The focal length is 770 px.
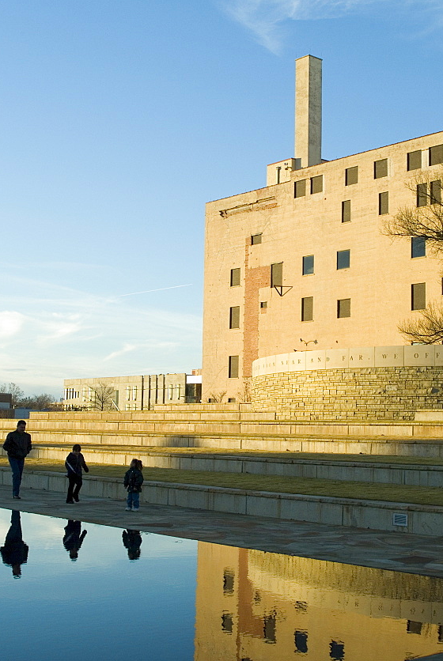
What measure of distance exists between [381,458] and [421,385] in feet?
44.0

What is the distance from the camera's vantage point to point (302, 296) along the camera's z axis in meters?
49.1

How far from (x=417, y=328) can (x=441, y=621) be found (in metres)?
32.8

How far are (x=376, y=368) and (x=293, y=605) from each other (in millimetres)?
25580

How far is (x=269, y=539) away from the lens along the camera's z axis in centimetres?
1123

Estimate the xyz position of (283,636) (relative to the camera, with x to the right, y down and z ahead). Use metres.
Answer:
(0.49, 2.43, 6.10)

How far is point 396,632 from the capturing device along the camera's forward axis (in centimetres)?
634

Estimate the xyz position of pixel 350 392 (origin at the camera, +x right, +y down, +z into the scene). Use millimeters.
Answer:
(5412, 2615, 32586)

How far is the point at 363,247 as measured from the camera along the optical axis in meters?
45.9

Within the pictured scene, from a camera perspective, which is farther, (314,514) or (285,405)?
(285,405)

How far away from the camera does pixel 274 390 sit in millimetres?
36349

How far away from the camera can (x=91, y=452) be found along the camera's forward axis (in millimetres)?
21977

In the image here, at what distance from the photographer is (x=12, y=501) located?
16.3 metres

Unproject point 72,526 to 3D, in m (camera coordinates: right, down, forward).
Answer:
(-2.45, 3.21, 12.64)

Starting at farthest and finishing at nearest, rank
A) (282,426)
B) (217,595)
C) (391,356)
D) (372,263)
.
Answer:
(372,263), (391,356), (282,426), (217,595)

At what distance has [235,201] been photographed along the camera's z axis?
54.9 meters

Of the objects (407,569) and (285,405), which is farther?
(285,405)

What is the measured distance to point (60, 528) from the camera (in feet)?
40.6

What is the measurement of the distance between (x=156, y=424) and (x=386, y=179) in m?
22.1

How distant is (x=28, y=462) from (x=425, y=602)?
17100 millimetres

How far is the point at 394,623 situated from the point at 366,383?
85.3ft

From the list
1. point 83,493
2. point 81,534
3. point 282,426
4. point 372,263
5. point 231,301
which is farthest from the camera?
point 231,301

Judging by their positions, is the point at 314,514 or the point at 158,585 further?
the point at 314,514
